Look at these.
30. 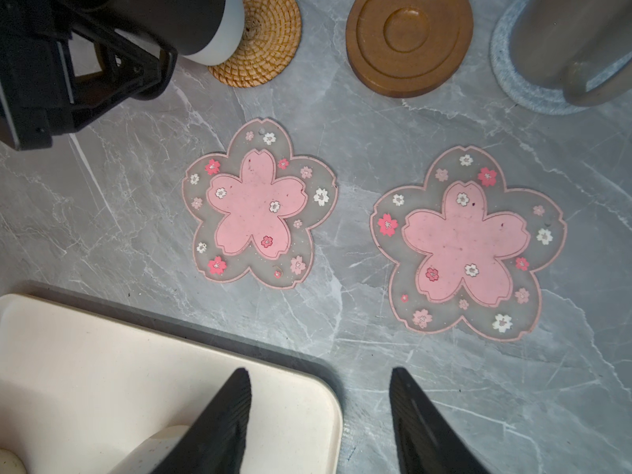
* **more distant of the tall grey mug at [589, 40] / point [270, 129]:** Point [270, 129]
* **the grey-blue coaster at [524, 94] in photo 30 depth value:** 0.218 m
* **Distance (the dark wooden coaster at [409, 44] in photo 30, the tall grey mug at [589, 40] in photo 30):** 0.124 m
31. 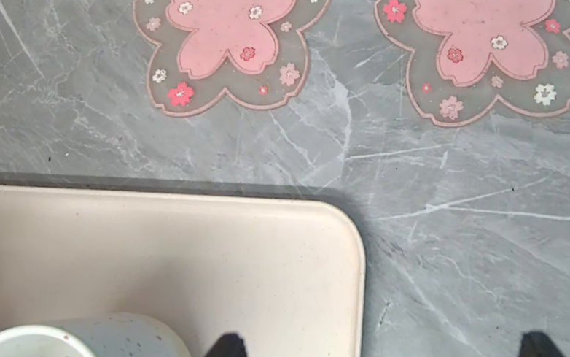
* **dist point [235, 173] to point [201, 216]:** 0.033 m
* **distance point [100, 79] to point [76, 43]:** 0.039 m
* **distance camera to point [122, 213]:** 0.365 m
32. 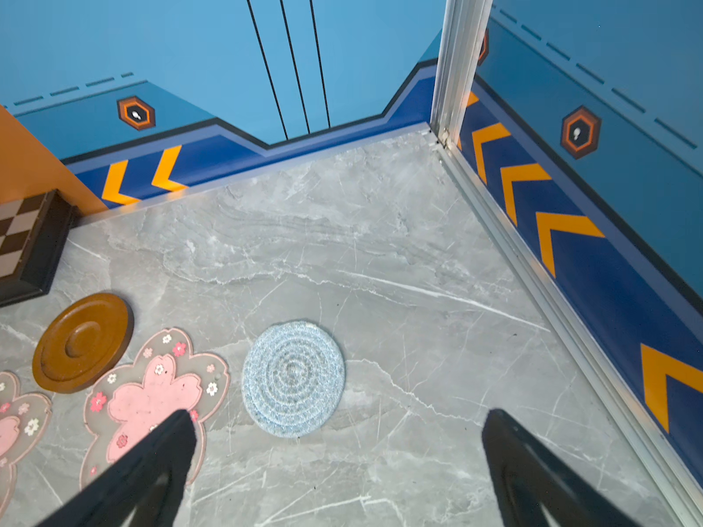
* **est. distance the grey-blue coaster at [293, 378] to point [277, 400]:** 0.024 m
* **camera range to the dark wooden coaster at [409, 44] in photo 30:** 0.234 m
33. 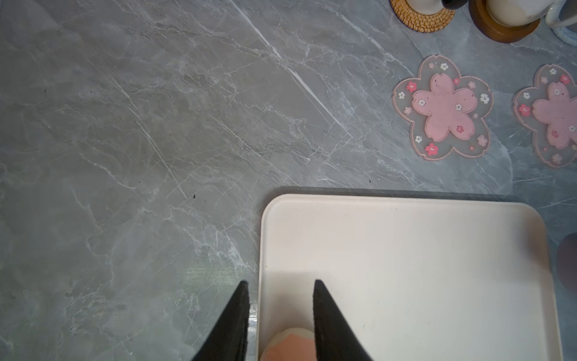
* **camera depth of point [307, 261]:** 0.259 m
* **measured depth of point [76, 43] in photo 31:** 0.406 m
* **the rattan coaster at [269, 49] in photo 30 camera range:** 0.256 m
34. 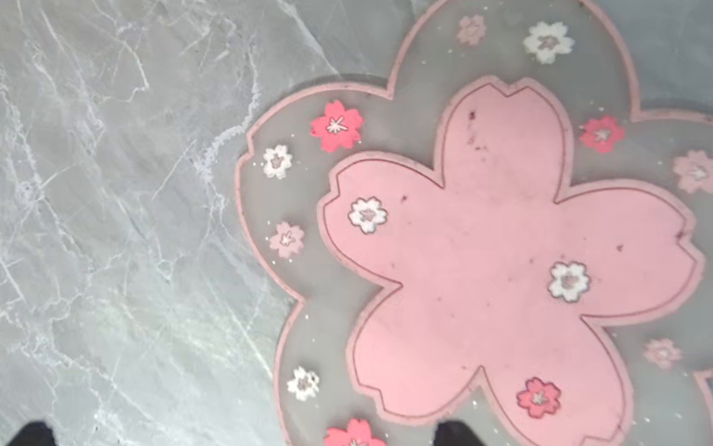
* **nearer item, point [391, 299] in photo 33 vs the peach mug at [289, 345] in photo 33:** The peach mug at [289, 345] in photo 33
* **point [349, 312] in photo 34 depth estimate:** 0.192 m
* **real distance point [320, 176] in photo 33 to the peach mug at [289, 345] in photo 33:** 0.182 m
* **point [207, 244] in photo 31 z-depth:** 0.344 m
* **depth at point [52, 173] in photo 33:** 0.258 m
